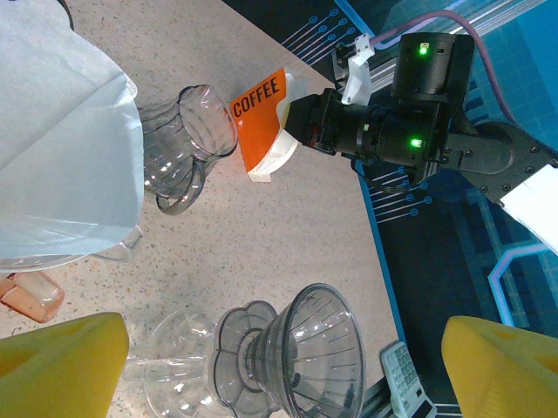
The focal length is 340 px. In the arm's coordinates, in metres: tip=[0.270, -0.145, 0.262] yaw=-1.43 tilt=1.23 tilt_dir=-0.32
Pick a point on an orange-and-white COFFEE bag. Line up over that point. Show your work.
Orange-and-white COFFEE bag: pixel (261, 122)
Going straight down, the gripper lands at: (0, 372)
Gap right in the picture ~ 0.178 m
Gap up in the picture ~ 0.332 m
Picture right, in the arm's axes = (cos(yaw), sin(yaw)) = (cos(-1.43), sin(-1.43)) = (0.140, -0.990)
Picture up, in the arm's axes = (-sin(yaw), cos(yaw)) = (0.990, 0.140)
Move = gap right * picture right + gap up * picture up = 0.178 * (0.140, -0.990) + 0.332 * (0.990, 0.140) = (0.354, -0.130) m
Target = tip + move = (0.270, -0.145) + (0.354, -0.130) = (0.624, -0.275) m
Length of the move = sqrt(0.354**2 + (-0.130)**2) = 0.377 m
Lined up before the move (within 0.02 m)? 0.377 >= 0.02, so no
